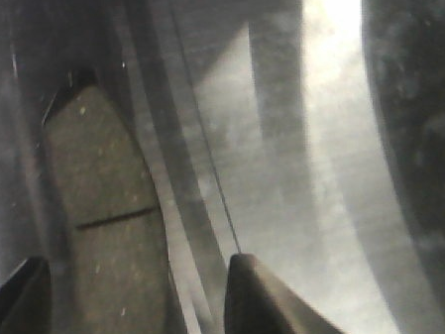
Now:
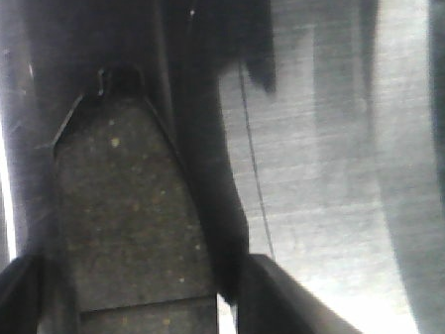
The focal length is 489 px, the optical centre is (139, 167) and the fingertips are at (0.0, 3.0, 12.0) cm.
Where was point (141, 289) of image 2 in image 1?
[109, 206]
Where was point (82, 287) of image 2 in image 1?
[70, 209]
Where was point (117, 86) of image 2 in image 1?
[81, 79]
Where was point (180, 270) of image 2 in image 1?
[133, 191]
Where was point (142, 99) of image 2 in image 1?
[97, 84]
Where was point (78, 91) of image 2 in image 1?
[56, 87]
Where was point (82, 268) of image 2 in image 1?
[69, 196]
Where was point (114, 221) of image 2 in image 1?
[87, 162]
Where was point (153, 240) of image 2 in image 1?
[113, 172]
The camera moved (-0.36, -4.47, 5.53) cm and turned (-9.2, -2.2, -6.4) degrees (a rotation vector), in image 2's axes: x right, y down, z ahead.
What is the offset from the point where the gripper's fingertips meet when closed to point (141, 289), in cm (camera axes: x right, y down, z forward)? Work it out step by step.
Match in image 1: (109, 206)
Lens distortion: small
Without the rotation = (109, 206) rotated by (9.2, 2.2, 6.4) degrees = (128, 125)
Shift in y = 125 - 289 = -164 px
Pixels from centre = 125 - 167 = -42 px
Depth = (focal length * move down - pixels from centre * move ahead) / shift = (489 * (-4.47) - (-42) * 5.53) / (-164) = (-2185.83 - (-232.26)) / (-164) = -1953.57 / (-164) = 11.9 cm
Right of the camera = (x - centre x) * depth / focal length = (141 - 139) * 11.9 / 489 = 0.0 cm
Down from the camera = (y - centre y) * depth / focal length = (289 - 167) * 11.9 / 489 = 3.0 cm
Offset = (right, down, depth) - fingertips = (0.0, 3.0, 11.9) - (0.0, 3.0, 12.0) = (0.0, 0.0, -0.1) cm
Would closing now pinch that exact spot? yes
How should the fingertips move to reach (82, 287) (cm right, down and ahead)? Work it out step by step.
Match in image 1: (70, 209)
Lens distortion: small
Without the rotation = (70, 209) rotated by (9.2, 2.2, 6.4) degrees = (89, 124)
Shift in y = 124 - 287 = -163 px
Pixels from centre = 124 - 167 = -43 px
Depth = (focal length * move down - pixels from centre * move ahead) / shift = (489 * (-4.47) - (-43) * 5.53) / (-163) = (-2185.83 - (-237.79)) / (-163) = -1948.04 / (-163) = 12.0 cm
Right of the camera = (x - centre x) * depth / focal length = (82 - 139) * 12.0 / 489 = -1.4 cm
Down from the camera = (y - centre y) * depth / focal length = (287 - 167) * 12.0 / 489 = 2.9 cm
Offset = (right, down, depth) - fingertips = (-1.4, 2.9, 12.0) - (0.0, 3.0, 12.0) = (-1.4, -0.1, 0.0) cm
Would closing now pinch that exact spot? yes
